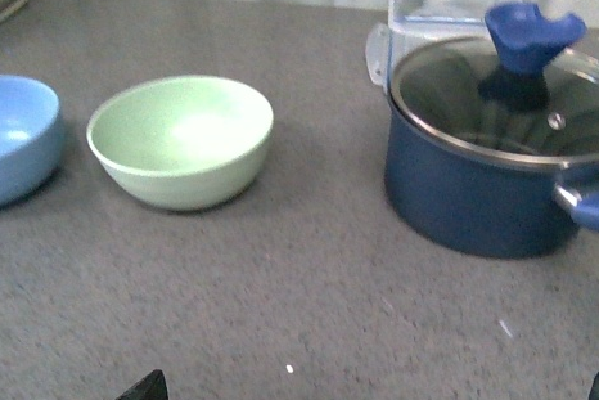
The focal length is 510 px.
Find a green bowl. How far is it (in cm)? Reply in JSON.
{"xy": [181, 142], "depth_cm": 43.1}
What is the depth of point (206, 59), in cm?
57.2
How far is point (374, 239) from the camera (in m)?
0.372
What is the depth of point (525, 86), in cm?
32.7
